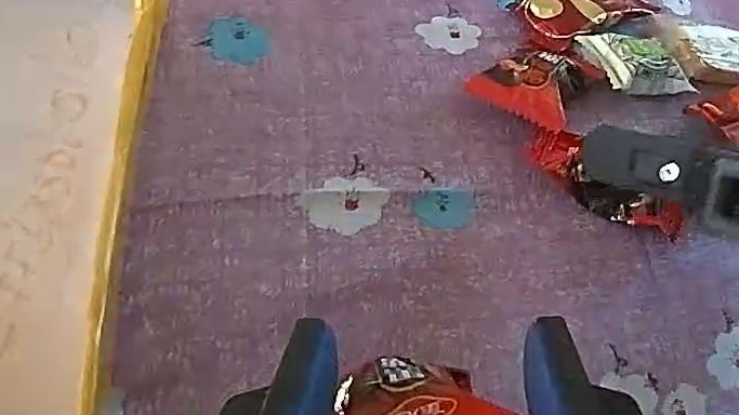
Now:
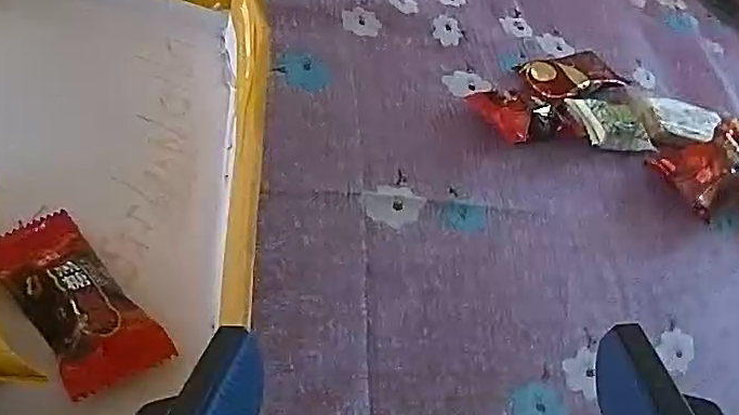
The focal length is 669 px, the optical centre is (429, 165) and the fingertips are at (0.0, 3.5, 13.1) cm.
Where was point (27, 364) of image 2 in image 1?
out of view
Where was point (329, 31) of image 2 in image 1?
out of view
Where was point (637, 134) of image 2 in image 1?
[671, 72]
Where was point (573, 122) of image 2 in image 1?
[588, 65]
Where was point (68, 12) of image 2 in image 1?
out of view
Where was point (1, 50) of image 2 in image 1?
out of view
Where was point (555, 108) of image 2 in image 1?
[563, 50]
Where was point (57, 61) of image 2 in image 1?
out of view
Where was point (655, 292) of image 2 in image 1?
[704, 282]
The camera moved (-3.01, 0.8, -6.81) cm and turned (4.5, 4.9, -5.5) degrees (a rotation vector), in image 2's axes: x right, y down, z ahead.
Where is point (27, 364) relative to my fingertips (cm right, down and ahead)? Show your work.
In image 1: out of view, so can't triangulate
Depth by eye ≈ 15.1 cm
Right of the camera ≈ -10.9 cm
Down from the camera ≈ 5.4 cm
From the fingertips = (right, down, depth) − fingertips = (-10.9, 5.4, 15.1) − (0.0, 3.5, 13.1) = (-10.9, 1.9, 2.0) cm
Would closing now pinch that exact spot? no
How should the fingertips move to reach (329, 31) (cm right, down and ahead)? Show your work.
In image 1: out of view, so can't triangulate
Depth by eye ≈ 32.4 cm
Right of the camera ≈ -5.0 cm
Down from the camera ≈ -6.6 cm
From the fingertips = (right, down, depth) − fingertips = (-5.0, -6.6, 32.4) − (0.0, 3.5, 13.1) = (-5.0, -10.1, 19.3) cm
Would closing now pinch that exact spot? no
